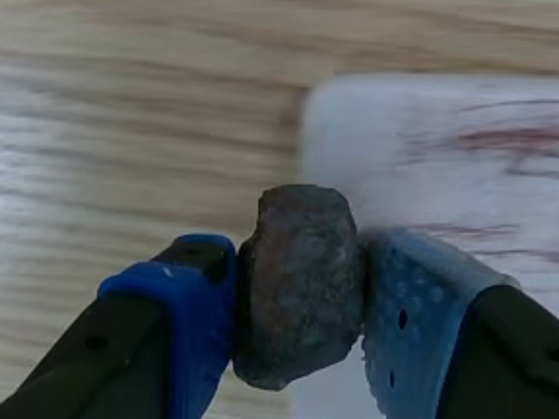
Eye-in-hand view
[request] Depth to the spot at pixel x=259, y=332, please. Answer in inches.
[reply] 4.9
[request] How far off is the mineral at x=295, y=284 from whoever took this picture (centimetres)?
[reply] 12.3
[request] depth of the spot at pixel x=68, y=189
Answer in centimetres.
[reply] 13.4
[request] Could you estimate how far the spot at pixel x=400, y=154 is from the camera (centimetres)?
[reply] 11.2
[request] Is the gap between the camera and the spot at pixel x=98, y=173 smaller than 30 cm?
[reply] yes
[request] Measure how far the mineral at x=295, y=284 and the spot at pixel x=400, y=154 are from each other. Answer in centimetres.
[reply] 2.7
